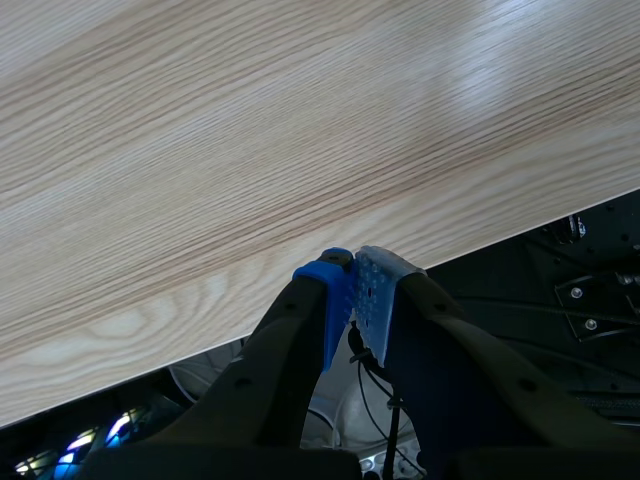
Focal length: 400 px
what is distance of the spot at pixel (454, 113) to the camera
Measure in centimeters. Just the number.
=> 18.0
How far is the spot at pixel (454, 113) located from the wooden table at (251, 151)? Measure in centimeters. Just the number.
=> 10.0
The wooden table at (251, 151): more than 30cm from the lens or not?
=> No.
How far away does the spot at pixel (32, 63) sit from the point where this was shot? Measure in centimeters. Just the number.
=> 23.8
